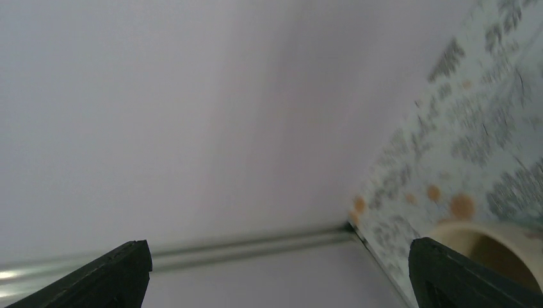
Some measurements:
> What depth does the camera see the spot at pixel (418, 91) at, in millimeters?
393 mm
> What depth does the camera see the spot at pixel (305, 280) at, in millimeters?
445 mm
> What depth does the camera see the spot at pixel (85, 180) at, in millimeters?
294 mm
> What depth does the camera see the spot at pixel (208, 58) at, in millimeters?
261 mm
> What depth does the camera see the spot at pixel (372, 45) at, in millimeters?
318 mm
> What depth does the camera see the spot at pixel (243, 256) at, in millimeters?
443 mm
